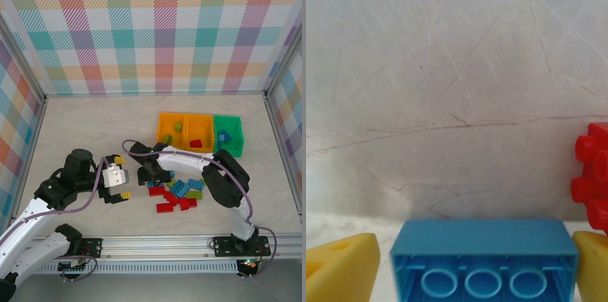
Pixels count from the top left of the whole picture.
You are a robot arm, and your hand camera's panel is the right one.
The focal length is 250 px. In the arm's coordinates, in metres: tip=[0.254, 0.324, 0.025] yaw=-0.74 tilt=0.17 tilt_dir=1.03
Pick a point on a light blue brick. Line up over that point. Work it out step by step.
Light blue brick: pixel (482, 252)
Spot straight below the gripper: (473, 245)
Gap right in the picture ≈ 0.003 m
Gap up in the picture ≈ 0.006 m, after correcting for the viewing angle (in raw pixels, the point is below the landing spot)
Picture right, in the arm's axes = (cos(yaw), sin(yaw)) = (cos(-0.74), sin(-0.74)) = (0.738, -0.674)
Picture up, in the arm's axes = (-sin(yaw), cos(yaw)) = (0.674, 0.738)
Move = gap right * picture right + gap up * picture up = 0.003 * (0.738, -0.674) + 0.006 * (0.674, 0.738) = (0.006, 0.002) m
New position = tip + move = (0.254, 0.324) + (0.006, 0.002) = (0.260, 0.326) m
Distance to move = sqrt(0.006^2 + 0.002^2) = 0.006 m
Lined up already (within 0.02 m)? 0.006 < 0.02, so yes
